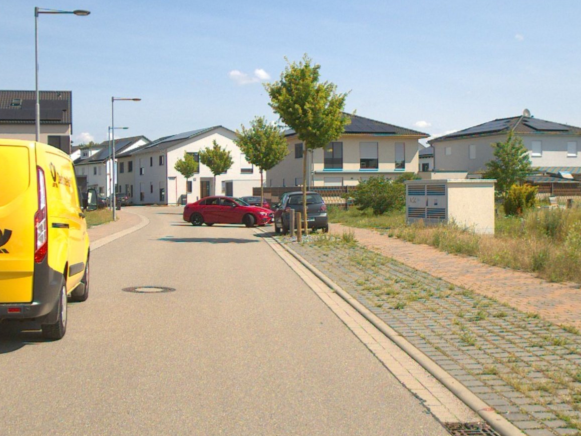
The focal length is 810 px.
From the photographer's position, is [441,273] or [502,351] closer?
[502,351]

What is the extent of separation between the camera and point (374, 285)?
42.2 ft

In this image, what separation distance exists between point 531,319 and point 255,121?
35631 millimetres

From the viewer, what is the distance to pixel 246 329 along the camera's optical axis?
9207 mm

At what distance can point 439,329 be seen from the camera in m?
9.01

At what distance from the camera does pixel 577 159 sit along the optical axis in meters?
71.7

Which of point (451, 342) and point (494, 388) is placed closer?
point (494, 388)

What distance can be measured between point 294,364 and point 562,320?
368 centimetres

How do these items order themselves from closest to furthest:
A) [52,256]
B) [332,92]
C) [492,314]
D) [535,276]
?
1. [52,256]
2. [492,314]
3. [535,276]
4. [332,92]

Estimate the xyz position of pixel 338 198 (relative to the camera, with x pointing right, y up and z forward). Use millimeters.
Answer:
(2911, 1118, 48800)

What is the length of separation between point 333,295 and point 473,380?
557cm

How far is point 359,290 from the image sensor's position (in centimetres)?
1269

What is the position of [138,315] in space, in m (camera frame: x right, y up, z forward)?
(-1.91, -1.18, 10.10)

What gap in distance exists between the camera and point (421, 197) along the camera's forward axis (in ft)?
100

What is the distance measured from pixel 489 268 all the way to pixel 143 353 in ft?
29.3

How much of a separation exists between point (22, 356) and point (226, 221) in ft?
102

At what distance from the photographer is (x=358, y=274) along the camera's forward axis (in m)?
14.9

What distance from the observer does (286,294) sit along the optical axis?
12.4m

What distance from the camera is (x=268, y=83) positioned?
2506 centimetres

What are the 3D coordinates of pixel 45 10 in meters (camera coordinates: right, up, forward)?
(-7.07, 5.70, 22.86)

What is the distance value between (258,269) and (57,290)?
869 centimetres

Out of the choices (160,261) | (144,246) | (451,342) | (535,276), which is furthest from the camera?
(144,246)

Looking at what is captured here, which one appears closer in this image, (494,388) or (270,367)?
(494,388)
